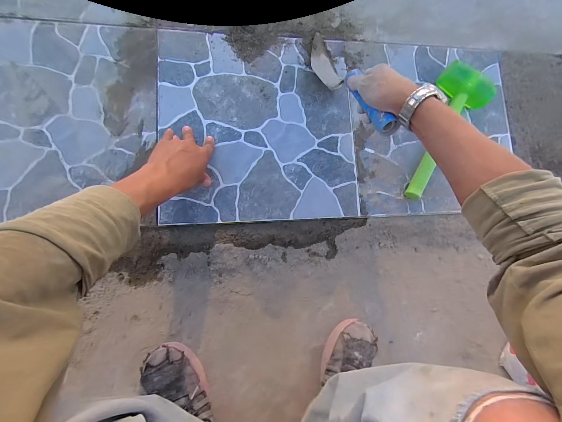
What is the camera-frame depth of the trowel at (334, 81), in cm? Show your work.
Edge pixels: (311, 47), (398, 127)
Actual size across the line of sight ≈ 22.6 cm
Size in the image = √((398 − 311)² + (127 − 47)²) = 118 px
Focal length ≈ 260 px
Distance from the camera = focal length × actual size / size in the image = 260 × 22.6 / 118 = 49.8 cm
